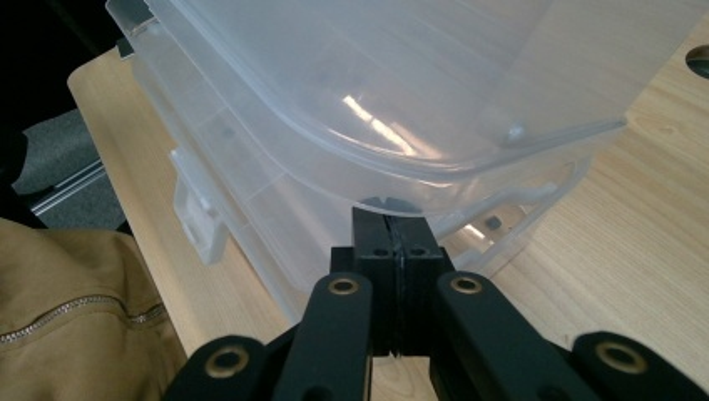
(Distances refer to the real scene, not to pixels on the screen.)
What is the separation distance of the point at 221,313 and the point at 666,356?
1.010ft

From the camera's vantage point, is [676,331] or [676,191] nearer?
[676,331]

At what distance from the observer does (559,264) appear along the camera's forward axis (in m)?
0.264

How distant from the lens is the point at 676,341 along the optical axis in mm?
229

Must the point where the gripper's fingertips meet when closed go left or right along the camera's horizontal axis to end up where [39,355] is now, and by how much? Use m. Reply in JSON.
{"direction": "left", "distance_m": 0.225}

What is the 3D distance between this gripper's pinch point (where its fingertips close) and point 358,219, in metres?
0.011

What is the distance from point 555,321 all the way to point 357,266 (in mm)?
226

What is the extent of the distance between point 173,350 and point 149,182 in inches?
6.74

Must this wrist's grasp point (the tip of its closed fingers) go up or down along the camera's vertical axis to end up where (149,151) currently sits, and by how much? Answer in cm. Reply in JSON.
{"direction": "up", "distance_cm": 6.1}

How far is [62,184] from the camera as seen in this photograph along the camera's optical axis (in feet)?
4.095

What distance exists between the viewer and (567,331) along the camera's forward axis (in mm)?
241

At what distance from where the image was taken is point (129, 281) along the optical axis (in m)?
0.335

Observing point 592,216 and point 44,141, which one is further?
point 44,141

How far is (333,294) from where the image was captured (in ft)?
0.225

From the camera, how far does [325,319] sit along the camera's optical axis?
0.061 m

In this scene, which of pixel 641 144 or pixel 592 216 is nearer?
pixel 592 216

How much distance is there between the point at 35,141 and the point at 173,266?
5.277 feet

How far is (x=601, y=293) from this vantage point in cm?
25.0

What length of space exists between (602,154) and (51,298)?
453 millimetres

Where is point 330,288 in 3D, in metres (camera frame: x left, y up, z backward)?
(0.005, -0.017, -0.071)

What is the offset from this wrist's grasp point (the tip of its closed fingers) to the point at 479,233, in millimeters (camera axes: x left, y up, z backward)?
(-84, -18, -157)

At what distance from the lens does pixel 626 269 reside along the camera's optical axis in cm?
25.4

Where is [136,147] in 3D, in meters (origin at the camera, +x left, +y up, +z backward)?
(0.244, 0.059, -0.405)

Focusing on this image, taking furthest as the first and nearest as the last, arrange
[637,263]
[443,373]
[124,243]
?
[124,243], [637,263], [443,373]

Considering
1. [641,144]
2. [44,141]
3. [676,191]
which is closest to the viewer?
[676,191]

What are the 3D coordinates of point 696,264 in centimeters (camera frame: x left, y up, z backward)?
(-23.6, -4.4, -24.9)

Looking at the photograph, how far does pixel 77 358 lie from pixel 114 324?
33 millimetres
